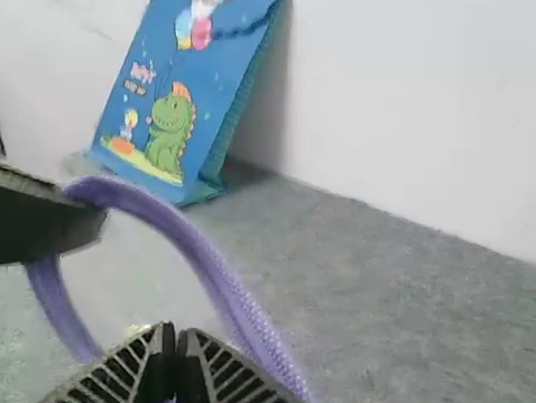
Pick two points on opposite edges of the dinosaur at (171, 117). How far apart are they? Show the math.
Physical span ≈ 9.8 cm
Edges: (159, 167), (180, 83)
Apparent span = √((180 − 159)² + (167 − 83)²) = 87 px
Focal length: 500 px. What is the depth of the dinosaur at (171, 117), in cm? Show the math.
Distance = focal length × physical span ÷ apparent span = 500 × 9.8 ÷ 87 = 56.3 cm
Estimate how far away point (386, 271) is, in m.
0.452
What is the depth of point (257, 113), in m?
0.615
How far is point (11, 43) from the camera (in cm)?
98.8
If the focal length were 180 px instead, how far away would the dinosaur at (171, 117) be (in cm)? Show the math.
Distance = focal length × physical span ÷ apparent span = 180 × 9.8 ÷ 87 = 20.3 cm
